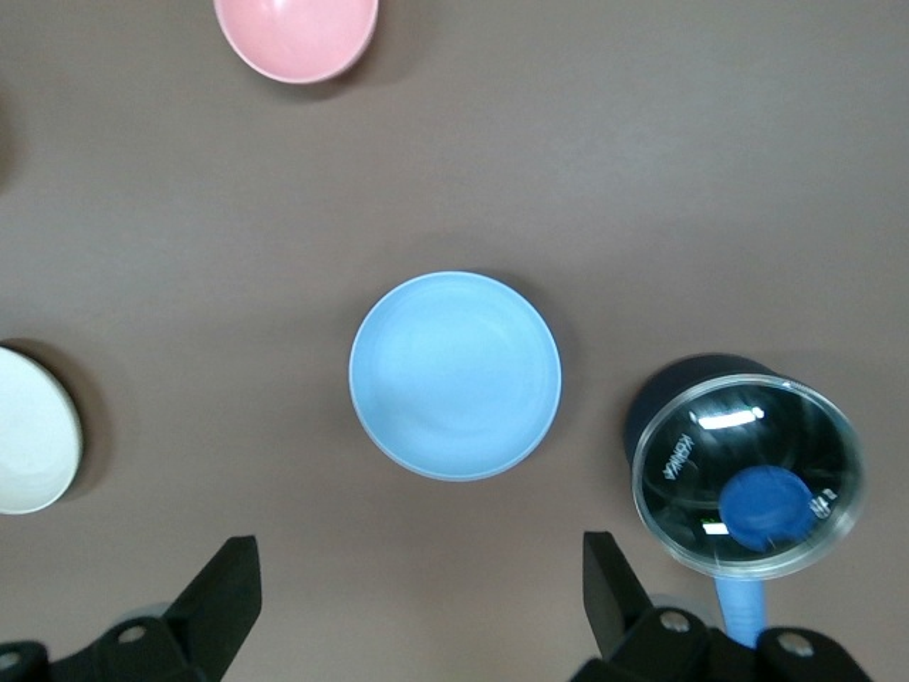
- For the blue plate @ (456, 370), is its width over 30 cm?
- nope
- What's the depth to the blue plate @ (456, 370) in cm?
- 53.5 cm
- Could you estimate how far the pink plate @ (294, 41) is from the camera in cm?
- 48.3 cm
